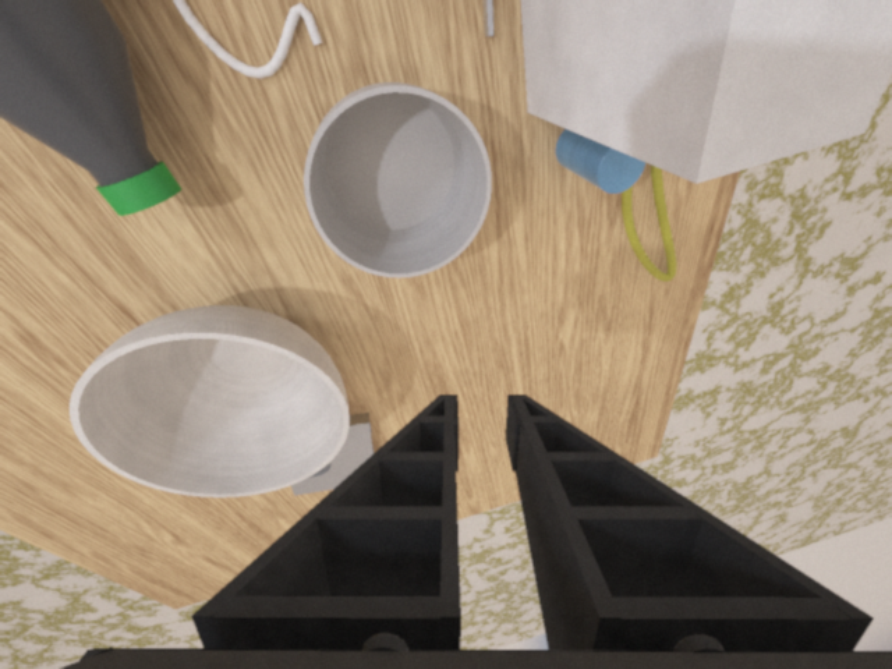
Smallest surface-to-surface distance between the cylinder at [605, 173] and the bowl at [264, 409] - 182 millimetres
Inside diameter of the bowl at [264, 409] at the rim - 135 millimetres
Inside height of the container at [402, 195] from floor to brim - 49 millimetres
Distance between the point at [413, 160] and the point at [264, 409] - 212 millimetres
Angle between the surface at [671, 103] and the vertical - 0°
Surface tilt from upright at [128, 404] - 23°
